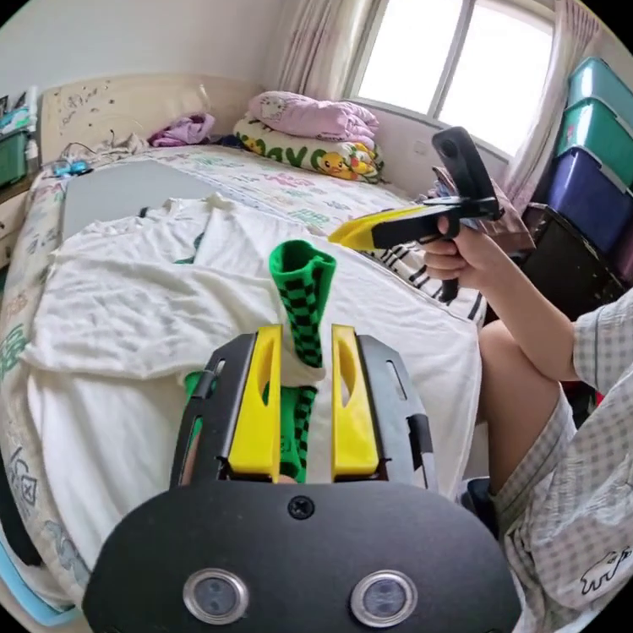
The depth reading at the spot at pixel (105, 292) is 0.34 metres.
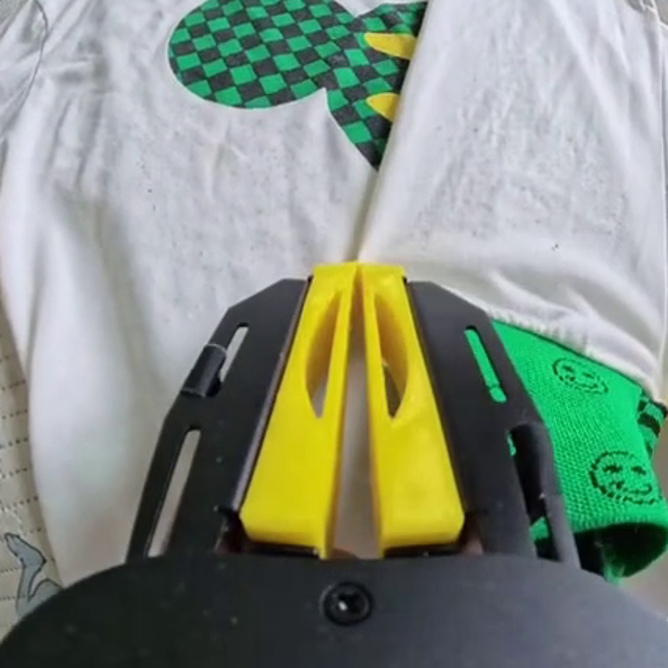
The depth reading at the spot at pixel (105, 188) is 0.28 metres.
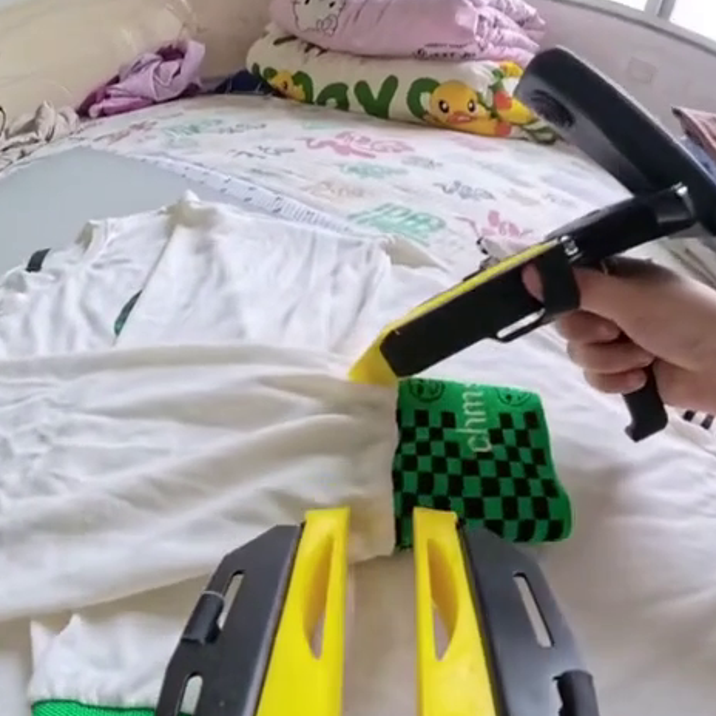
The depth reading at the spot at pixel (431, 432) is 0.29 metres.
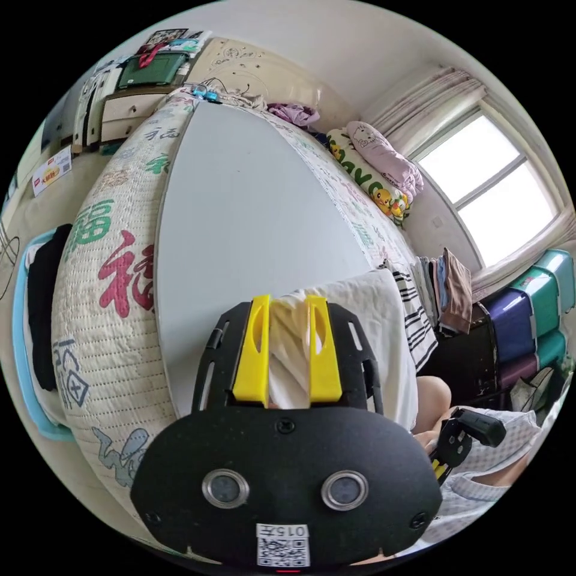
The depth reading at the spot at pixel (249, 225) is 0.34 metres.
